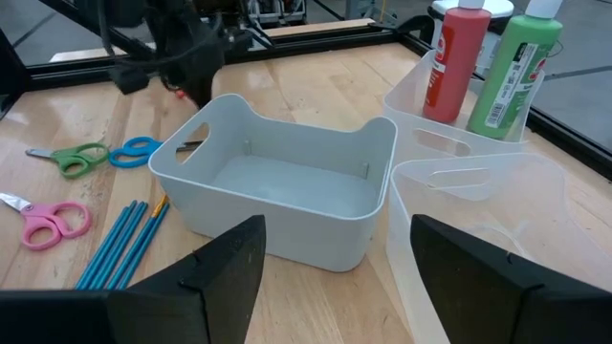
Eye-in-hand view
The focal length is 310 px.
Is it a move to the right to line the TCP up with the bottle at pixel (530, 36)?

Yes

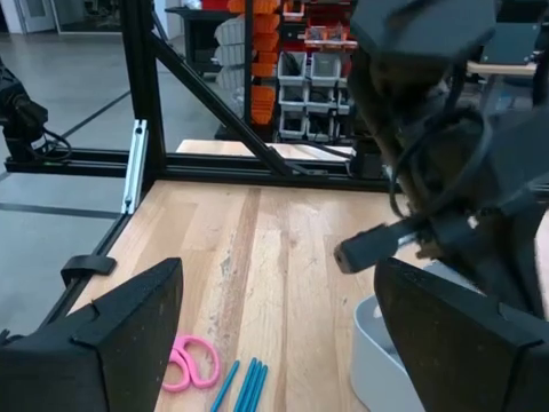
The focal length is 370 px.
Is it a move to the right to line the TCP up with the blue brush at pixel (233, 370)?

No

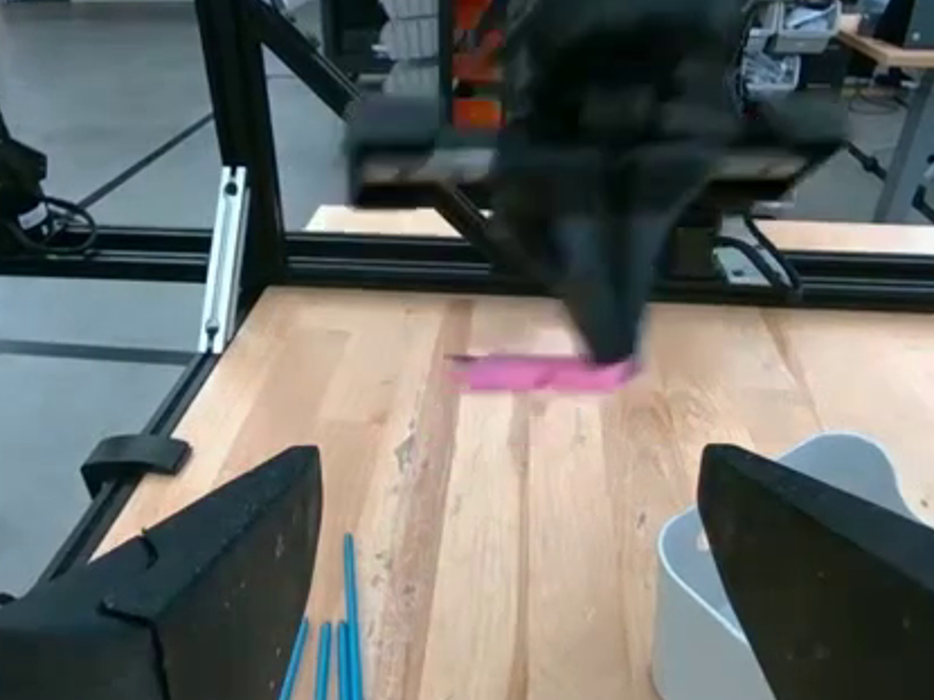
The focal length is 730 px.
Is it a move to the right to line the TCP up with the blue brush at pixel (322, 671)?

No

